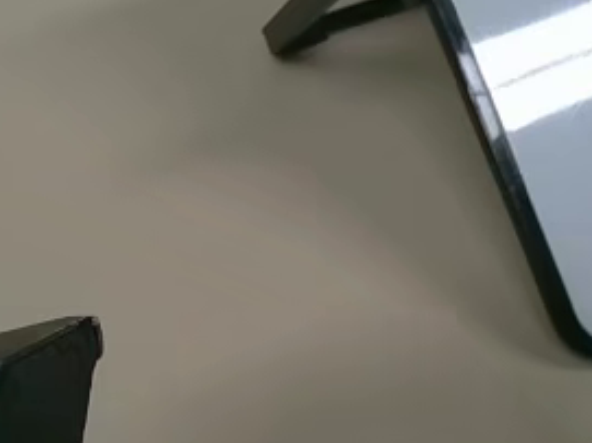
Tell me which of the spot at pixel [97, 354] and the spot at pixel [555, 339] is more distant from the lens.
the spot at pixel [555, 339]
Judge whether the spot at pixel [569, 140] lies more than 90 millimetres away from the camera.
yes
From where this photo was taken, how far away is the spot at pixel [562, 103]? Roughly is fine. Don't use digits.
one hundred ninety-four millimetres
what is distance of the spot at pixel [293, 86] to the camera
Roughly is fine. Don't use digits.
two hundred sixty-three millimetres
